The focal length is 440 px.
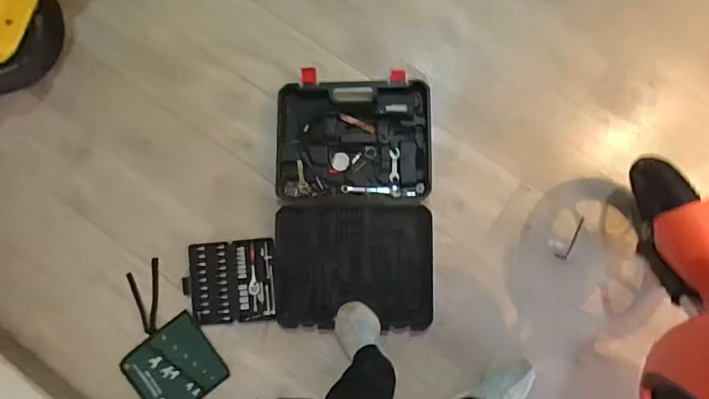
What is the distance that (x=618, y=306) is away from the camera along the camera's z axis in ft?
3.744

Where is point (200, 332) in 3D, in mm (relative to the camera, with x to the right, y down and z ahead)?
(-422, 366, 1206)

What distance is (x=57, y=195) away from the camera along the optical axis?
126.9 cm

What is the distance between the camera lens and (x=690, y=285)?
80.9 cm

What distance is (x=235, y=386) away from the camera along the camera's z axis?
1.195m

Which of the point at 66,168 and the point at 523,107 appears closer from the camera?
the point at 523,107

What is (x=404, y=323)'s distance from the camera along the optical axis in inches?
44.92

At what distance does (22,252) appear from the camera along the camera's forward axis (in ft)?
4.174

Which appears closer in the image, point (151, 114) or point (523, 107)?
point (523, 107)

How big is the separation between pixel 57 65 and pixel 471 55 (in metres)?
1.163

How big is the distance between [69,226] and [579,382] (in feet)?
4.923

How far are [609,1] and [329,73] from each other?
733 mm

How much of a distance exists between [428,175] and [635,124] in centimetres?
55.8

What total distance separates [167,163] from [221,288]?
389 millimetres

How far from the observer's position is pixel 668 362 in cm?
75.4

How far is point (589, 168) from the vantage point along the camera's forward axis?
113.7cm

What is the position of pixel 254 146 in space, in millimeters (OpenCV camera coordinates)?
(-277, -148, 1221)

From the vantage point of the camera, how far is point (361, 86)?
46.34 inches

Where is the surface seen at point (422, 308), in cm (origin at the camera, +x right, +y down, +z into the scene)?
(17.7, 28.1, 113.6)

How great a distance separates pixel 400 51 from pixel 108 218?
0.958 meters

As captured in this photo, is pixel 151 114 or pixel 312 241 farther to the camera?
pixel 151 114
